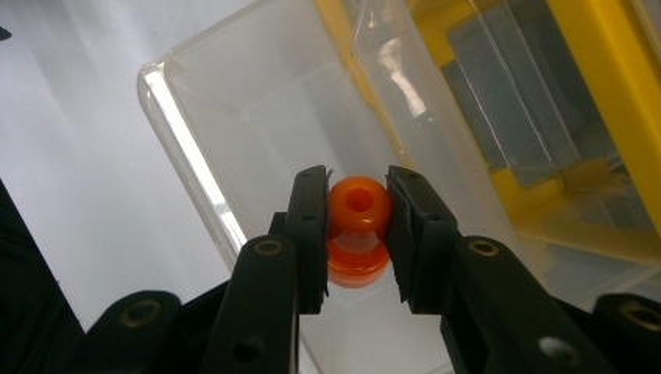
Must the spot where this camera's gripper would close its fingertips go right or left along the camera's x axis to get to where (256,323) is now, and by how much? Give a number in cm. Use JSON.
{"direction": "left", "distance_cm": 2.1}

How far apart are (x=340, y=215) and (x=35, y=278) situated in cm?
42.9

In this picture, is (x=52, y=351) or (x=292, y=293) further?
(x=52, y=351)

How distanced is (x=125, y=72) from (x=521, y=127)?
0.297m

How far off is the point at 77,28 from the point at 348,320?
33.3cm

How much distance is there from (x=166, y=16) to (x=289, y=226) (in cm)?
28.4

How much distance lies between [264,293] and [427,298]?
0.139 feet

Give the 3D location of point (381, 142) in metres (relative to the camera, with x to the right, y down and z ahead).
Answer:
(0.045, -0.039, 0.292)

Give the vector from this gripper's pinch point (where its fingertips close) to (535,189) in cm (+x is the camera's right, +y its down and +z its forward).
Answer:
(10.0, -0.7, 6.5)

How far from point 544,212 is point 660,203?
0.277 feet

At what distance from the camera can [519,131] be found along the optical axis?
178 millimetres

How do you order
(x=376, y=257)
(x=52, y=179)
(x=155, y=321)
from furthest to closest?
(x=52, y=179) > (x=376, y=257) > (x=155, y=321)

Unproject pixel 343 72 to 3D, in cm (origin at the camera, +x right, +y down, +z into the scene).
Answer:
(1.3, -9.9, 29.0)

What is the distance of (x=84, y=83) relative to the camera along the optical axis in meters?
0.278

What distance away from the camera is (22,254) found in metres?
0.362

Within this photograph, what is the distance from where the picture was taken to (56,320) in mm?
374

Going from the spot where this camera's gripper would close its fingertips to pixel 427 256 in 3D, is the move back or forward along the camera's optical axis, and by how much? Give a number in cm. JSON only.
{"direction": "back", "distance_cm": 3.4}

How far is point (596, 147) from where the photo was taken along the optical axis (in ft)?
0.574

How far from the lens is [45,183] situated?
27.8 cm

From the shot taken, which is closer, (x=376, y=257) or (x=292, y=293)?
(x=292, y=293)

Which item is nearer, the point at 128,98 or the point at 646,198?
the point at 646,198

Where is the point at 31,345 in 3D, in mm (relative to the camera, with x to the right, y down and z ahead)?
(-319, 169, 361)

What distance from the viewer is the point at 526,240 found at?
164 mm

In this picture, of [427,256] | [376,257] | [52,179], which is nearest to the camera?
[427,256]

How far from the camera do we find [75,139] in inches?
10.96

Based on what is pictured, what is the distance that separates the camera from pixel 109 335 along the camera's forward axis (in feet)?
0.176

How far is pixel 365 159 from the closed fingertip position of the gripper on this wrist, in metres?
0.183
